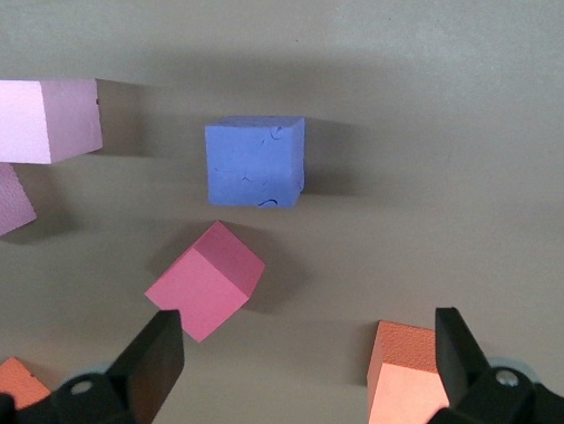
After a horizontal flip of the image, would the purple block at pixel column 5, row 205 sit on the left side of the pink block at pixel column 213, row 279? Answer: no
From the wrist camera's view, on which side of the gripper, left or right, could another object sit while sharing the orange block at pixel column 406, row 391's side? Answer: right
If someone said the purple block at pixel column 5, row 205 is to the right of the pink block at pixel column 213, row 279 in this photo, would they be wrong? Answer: yes
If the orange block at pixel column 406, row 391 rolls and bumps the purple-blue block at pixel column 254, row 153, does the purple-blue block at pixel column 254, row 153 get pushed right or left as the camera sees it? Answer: left
